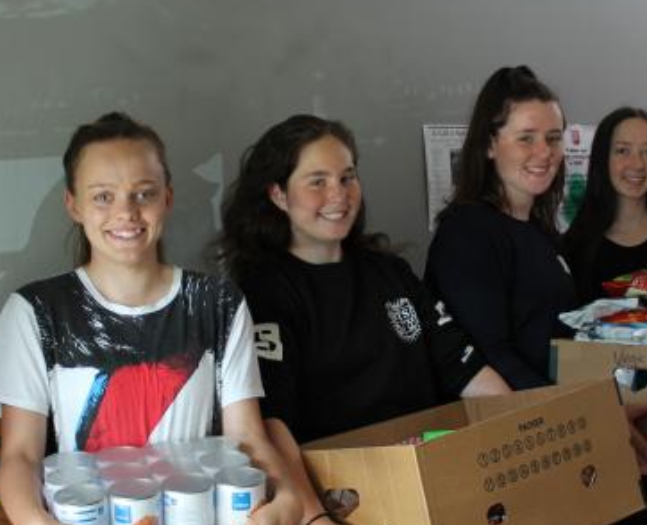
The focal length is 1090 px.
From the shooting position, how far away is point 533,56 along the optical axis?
3376mm

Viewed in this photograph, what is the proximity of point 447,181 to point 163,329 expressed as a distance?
156 centimetres

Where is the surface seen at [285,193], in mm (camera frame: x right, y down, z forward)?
(-75, -135, 2138)

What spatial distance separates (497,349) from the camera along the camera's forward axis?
2269mm

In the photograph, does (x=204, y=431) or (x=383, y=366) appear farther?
(x=383, y=366)

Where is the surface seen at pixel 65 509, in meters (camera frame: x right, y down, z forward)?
(-0.34, 0.33, 1.45)

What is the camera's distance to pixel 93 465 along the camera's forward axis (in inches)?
62.9

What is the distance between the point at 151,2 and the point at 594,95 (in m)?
1.71

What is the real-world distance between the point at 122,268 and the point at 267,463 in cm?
39

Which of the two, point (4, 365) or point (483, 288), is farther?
point (483, 288)

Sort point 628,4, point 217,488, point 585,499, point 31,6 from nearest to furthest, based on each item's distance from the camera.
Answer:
point 217,488 < point 585,499 < point 31,6 < point 628,4

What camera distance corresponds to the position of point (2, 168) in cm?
222

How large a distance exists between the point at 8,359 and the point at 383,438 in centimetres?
70

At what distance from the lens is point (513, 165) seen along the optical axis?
239 cm

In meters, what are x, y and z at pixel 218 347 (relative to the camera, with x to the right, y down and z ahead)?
(-0.17, 0.14, 1.78)

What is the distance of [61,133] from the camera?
91.2 inches

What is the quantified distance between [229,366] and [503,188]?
94 centimetres

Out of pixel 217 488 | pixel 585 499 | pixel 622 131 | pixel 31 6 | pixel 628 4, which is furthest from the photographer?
pixel 628 4

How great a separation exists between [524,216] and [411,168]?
2.14 feet

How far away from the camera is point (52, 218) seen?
7.56ft

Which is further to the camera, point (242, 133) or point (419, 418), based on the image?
point (242, 133)

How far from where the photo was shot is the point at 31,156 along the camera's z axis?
227 cm

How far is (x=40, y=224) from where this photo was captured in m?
2.29
